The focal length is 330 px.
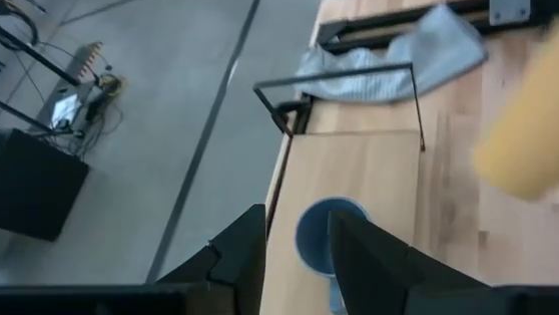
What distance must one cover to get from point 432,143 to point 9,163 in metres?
2.319

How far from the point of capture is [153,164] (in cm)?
206.1

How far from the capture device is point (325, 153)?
0.507 metres

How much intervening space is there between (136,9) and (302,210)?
145.50 inches

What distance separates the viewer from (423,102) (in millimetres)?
527

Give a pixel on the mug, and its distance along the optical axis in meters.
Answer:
(314, 235), 0.385 meters

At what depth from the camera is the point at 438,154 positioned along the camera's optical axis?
18.76 inches

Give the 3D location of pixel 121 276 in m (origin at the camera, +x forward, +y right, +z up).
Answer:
(1.713, -0.859, -0.645)

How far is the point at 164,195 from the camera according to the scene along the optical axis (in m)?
1.873

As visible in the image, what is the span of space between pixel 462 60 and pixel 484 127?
4.78 inches

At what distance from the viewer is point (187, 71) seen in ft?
7.890

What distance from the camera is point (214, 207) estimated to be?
5.466ft

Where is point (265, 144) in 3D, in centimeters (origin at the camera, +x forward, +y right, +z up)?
(172.0, -7.4, 6.6)

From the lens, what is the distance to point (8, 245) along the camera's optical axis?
2.351 m

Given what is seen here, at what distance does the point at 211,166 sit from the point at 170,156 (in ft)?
1.192

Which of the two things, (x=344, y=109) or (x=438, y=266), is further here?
(x=344, y=109)

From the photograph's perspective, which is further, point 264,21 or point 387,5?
point 264,21

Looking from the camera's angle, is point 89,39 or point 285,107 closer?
point 285,107
